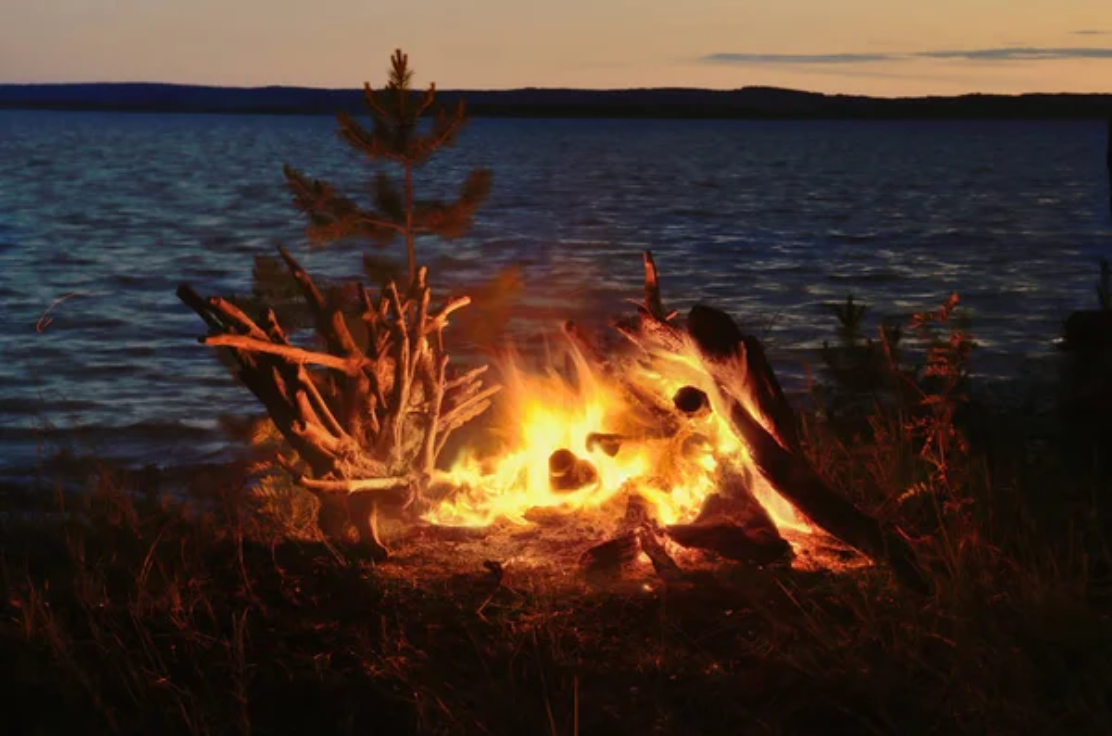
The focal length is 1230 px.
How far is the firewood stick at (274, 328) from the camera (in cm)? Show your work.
Endpoints: (266, 308), (285, 344)
Actual size ≈ 18.7 cm
Size in pixels = √((285 - 266)² + (344 - 308)²) = 41 px
Distance from the camera = focal length · actual size / size in pixels = 1230 · 18.7 / 41 = 561.0 cm
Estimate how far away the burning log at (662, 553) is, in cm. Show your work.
Endpoints: (641, 527), (673, 581)
Actual size ≈ 25.9 cm
Size in pixels = √((673 - 641)² + (581 - 527)²) = 63 px
Distance from the camera = focal length · actual size / size in pixels = 1230 · 25.9 / 63 = 505.7 cm
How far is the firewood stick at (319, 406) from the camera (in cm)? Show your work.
Endpoints: (297, 366), (343, 438)
Actual size ≈ 39.7 cm
Size in pixels = √((343 - 297)² + (438 - 366)²) = 85 px
Distance from the camera = focal length · actual size / size in pixels = 1230 · 39.7 / 85 = 574.5 cm
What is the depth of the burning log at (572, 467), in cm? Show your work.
Endpoints: (548, 472), (596, 472)
Actual size ≈ 23.8 cm
Size in pixels = 596 - 548 = 48 px
Distance from the camera = focal length · actual size / size in pixels = 1230 · 23.8 / 48 = 609.9 cm
